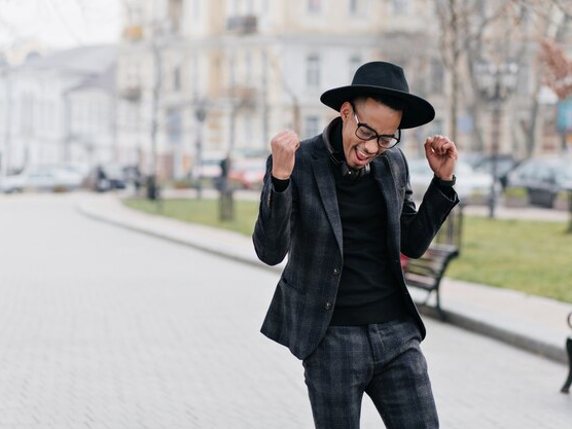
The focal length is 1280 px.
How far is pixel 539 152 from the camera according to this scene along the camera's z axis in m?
69.4

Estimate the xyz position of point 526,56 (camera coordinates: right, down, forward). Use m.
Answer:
(12.11, -7.98, 64.67)

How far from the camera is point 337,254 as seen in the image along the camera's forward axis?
4140 mm

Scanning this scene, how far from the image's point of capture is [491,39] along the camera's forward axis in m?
43.8

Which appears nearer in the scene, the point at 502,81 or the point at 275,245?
the point at 275,245

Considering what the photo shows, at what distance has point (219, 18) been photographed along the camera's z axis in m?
73.6

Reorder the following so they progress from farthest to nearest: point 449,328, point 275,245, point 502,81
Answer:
point 502,81 → point 449,328 → point 275,245

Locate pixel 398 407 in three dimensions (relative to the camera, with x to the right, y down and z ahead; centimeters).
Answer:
(36, 62, 415)

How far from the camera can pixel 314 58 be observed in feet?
231

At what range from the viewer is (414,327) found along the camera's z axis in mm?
4286

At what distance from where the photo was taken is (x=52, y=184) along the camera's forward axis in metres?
64.1

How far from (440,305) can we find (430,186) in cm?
830

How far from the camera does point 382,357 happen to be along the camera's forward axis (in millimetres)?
4150

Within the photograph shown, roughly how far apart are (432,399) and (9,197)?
2160 inches

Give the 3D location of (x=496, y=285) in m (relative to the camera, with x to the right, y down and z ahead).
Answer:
(2.47, 0.83, 15.09)

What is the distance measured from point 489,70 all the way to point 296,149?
2689 cm

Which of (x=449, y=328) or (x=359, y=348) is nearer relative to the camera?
(x=359, y=348)

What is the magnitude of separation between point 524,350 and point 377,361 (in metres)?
6.84

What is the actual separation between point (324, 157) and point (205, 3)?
6980 cm

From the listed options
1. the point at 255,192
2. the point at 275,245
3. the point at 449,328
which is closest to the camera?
the point at 275,245

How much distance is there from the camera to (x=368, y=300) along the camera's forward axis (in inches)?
165

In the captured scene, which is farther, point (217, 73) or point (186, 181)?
point (217, 73)

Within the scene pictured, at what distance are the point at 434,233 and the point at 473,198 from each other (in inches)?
1320
